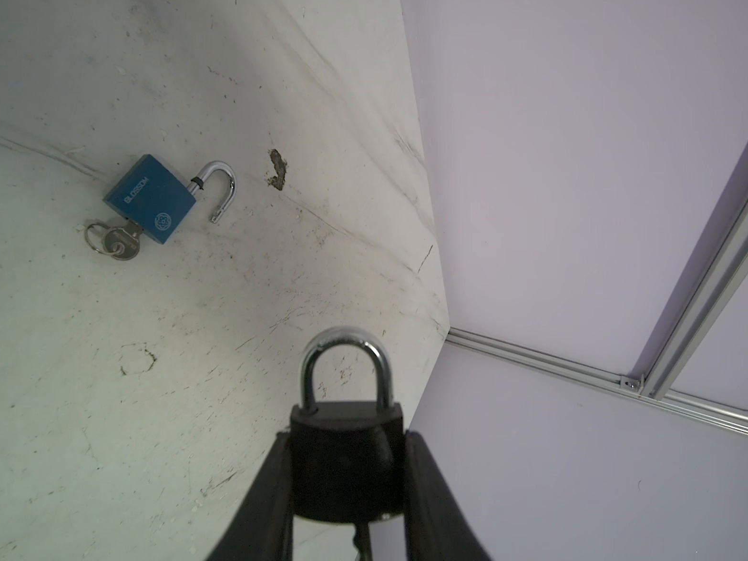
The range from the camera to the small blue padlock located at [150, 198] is 0.188 metres.
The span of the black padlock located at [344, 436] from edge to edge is 0.030 metres.
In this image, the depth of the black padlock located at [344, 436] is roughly 0.085 metres.
